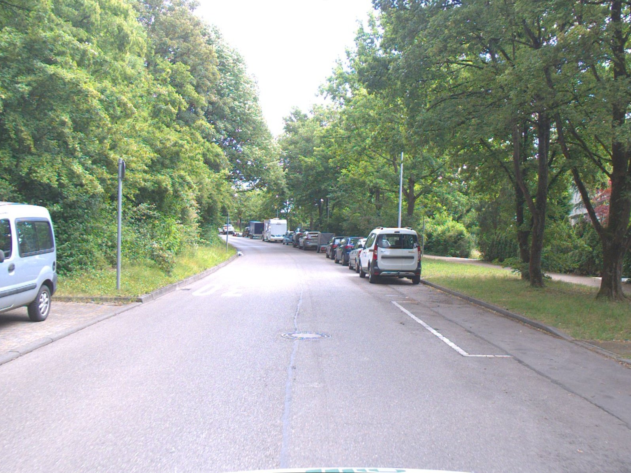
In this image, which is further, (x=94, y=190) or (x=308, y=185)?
(x=308, y=185)

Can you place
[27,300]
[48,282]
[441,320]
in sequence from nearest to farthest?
[27,300] < [48,282] < [441,320]

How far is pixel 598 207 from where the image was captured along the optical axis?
13872 mm

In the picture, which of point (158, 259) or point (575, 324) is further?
point (158, 259)

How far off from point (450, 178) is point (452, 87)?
55.6ft

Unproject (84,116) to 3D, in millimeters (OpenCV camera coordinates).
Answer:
(-5694, -2818, 15724)

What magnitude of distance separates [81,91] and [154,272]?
198 inches

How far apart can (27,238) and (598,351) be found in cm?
865

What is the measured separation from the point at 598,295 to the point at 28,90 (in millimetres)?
13112

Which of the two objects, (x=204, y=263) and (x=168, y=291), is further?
(x=204, y=263)

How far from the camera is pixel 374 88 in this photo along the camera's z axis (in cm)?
1598

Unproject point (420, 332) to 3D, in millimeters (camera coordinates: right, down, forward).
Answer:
(1727, 1493, 10415)

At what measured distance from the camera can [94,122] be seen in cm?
1652

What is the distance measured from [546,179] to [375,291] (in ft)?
21.9

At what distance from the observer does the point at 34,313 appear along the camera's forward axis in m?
10.2

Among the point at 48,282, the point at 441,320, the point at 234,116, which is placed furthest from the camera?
the point at 234,116

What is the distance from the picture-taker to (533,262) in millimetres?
16916

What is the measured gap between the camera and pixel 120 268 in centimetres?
1418

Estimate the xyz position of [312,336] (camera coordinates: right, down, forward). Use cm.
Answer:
(-5, 146, 975)

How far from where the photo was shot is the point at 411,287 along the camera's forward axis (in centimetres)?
1934

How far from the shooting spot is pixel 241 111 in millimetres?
47627

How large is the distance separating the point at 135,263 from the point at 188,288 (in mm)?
1724

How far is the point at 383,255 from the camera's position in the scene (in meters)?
21.0
